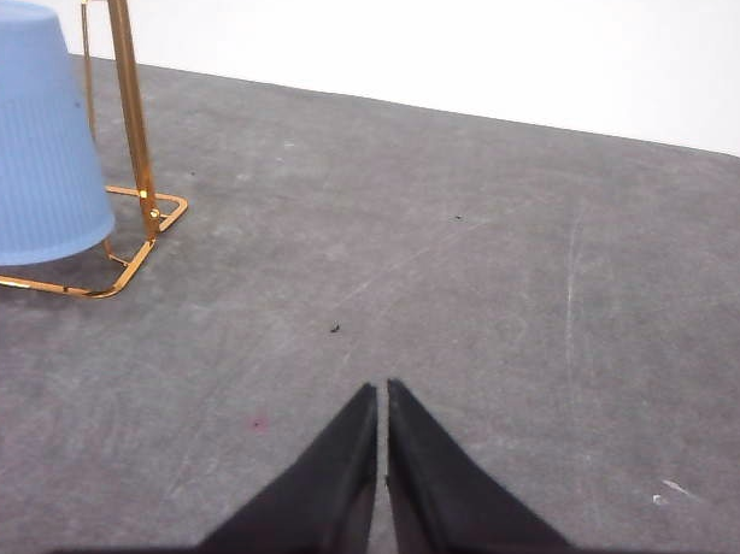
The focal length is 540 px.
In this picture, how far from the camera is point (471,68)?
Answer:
Its depth is about 65.7 cm.
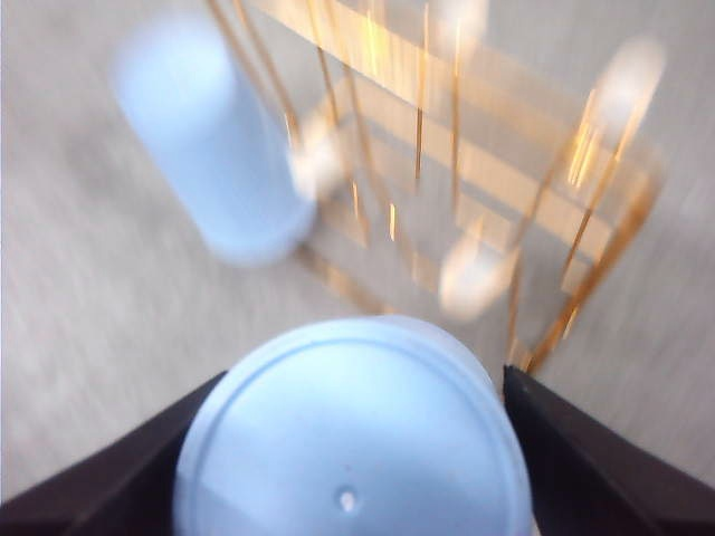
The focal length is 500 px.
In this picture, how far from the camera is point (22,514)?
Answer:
Its depth is about 6.6 cm.
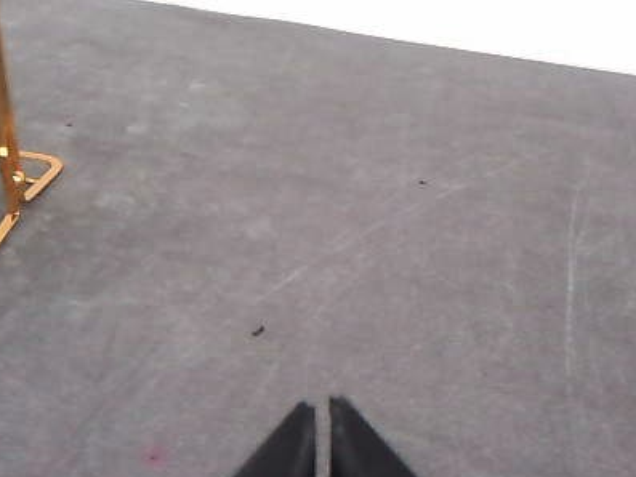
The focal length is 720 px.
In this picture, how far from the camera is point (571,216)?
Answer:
Its depth is about 43.4 cm.
